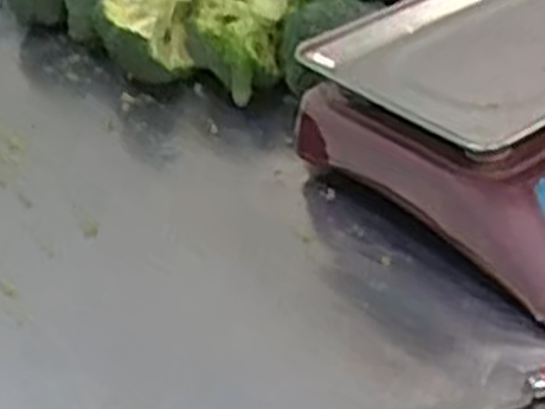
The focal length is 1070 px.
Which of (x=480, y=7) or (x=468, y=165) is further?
(x=480, y=7)

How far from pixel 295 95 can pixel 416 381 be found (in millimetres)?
383

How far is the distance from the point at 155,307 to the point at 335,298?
136 mm

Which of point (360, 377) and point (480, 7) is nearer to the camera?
point (360, 377)

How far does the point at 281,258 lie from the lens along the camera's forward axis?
0.853 metres

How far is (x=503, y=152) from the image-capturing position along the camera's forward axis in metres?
0.757

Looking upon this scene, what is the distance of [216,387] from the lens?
735mm

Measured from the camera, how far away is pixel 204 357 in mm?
761

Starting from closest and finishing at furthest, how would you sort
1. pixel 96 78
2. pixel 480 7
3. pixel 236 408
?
1. pixel 236 408
2. pixel 480 7
3. pixel 96 78

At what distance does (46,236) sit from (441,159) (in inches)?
13.45

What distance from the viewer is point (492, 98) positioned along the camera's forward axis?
799mm

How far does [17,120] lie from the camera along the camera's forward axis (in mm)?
1077

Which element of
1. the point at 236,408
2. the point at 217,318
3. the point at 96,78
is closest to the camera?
the point at 236,408

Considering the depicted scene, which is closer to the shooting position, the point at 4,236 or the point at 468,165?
the point at 468,165

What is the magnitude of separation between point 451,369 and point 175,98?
431 millimetres

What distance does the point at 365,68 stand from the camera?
0.861 metres

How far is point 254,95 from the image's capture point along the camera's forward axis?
1.053 metres

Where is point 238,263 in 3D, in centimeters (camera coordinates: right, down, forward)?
(-2.7, 4.7, 85.0)

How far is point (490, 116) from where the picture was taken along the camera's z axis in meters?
0.776

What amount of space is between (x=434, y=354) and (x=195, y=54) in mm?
434

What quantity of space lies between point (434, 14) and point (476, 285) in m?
0.252

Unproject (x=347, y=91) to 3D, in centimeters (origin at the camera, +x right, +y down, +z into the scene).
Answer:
(5.8, -8.7, 83.5)

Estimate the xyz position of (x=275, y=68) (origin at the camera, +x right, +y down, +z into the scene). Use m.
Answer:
(0.004, -0.130, 1.043)
